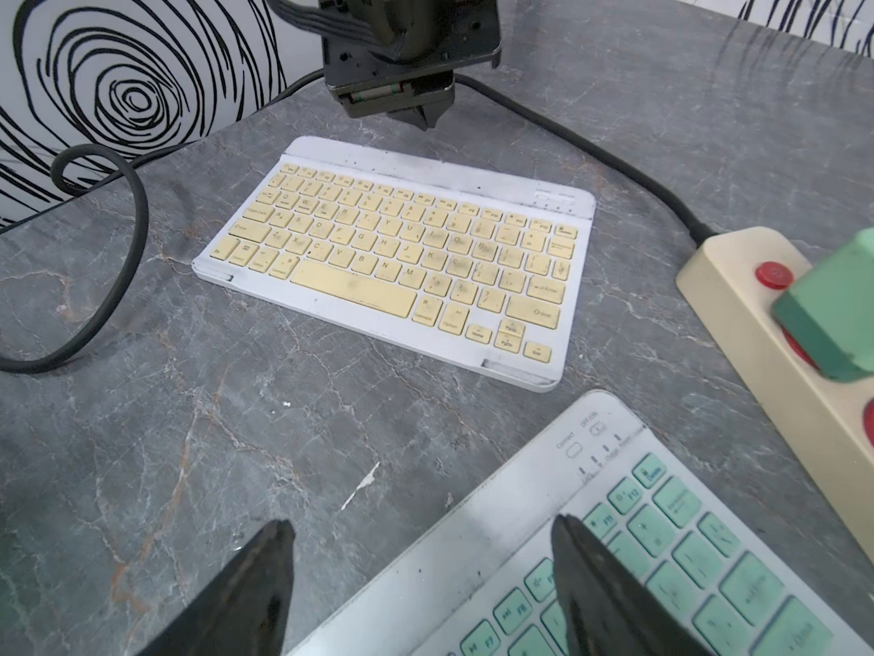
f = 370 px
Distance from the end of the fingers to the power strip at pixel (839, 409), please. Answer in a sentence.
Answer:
The separation between the fingertips and the power strip at pixel (839, 409) measures 18.3 cm.
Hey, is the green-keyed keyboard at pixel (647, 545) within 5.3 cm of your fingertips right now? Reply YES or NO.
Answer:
NO
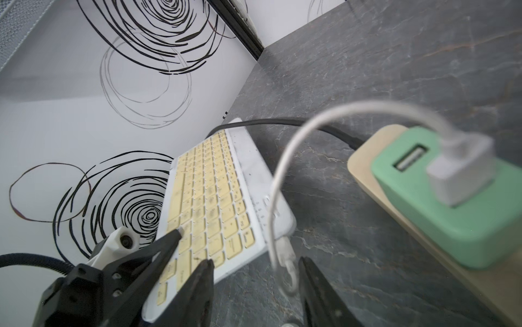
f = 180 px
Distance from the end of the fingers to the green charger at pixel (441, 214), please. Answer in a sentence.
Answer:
The separation between the fingertips and the green charger at pixel (441, 214) measures 7.7 cm.
